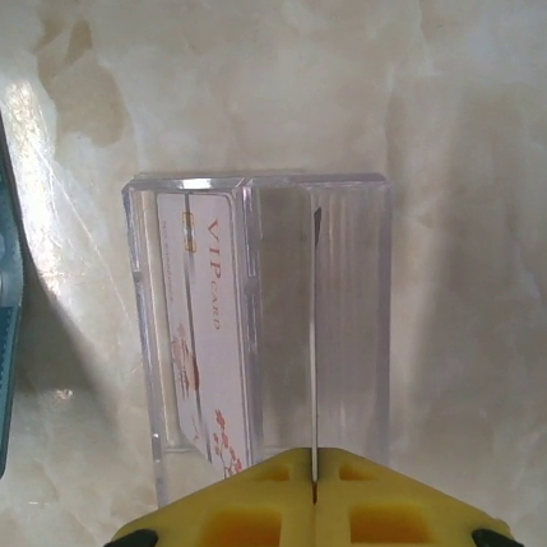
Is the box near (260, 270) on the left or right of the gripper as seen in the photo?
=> Going by the photo, left.
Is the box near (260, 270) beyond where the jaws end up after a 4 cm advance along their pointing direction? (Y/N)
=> Y
